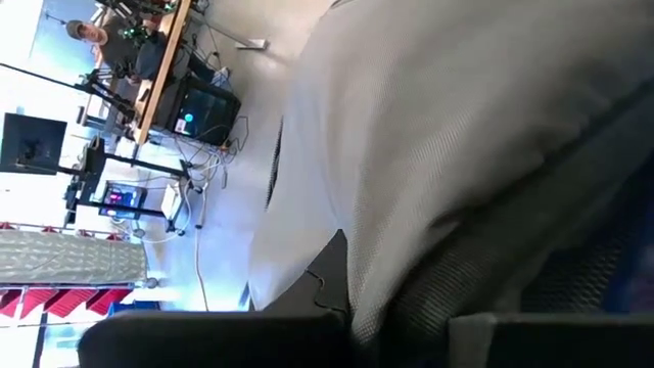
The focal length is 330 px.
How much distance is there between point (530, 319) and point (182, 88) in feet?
10.288

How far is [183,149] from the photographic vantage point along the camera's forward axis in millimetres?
3353

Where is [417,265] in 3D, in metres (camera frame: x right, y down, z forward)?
(0.019, 0.017, 0.070)

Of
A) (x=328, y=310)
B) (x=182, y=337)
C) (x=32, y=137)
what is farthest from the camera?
(x=32, y=137)

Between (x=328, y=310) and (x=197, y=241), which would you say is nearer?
(x=328, y=310)

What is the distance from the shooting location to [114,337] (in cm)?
3.4

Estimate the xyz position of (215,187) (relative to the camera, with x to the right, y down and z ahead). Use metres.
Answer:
(-1.047, 0.002, 3.034)

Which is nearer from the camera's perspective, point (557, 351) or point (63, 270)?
point (557, 351)

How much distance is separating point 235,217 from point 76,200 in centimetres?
145.0

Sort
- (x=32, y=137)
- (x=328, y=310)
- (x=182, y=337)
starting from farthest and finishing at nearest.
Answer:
(x=32, y=137), (x=328, y=310), (x=182, y=337)

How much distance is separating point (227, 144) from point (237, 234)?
0.912m

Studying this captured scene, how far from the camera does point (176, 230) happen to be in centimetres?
335.6

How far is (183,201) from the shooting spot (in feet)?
11.016

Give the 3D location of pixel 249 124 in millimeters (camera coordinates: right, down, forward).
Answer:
(-663, -527, 2763)

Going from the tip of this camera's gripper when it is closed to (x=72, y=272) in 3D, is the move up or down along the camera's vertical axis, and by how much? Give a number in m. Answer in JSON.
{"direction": "down", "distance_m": 0.770}

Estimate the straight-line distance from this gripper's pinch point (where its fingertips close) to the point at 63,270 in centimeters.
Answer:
386.9

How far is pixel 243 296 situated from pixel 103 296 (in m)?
2.007

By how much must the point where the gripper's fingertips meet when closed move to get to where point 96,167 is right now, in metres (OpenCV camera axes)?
(-2.001, -0.192, 2.694)

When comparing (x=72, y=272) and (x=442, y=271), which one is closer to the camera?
(x=442, y=271)

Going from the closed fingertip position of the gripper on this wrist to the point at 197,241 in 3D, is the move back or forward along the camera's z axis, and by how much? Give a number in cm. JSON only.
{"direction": "forward", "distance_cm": 297.6}

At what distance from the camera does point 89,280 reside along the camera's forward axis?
10.088 feet

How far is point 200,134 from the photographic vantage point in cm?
295.5

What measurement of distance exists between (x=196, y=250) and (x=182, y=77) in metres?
1.550

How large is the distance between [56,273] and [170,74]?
2081 millimetres

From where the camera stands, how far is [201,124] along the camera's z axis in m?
2.929

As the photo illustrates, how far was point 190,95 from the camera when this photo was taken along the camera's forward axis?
282.3cm

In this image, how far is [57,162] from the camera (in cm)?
268.1
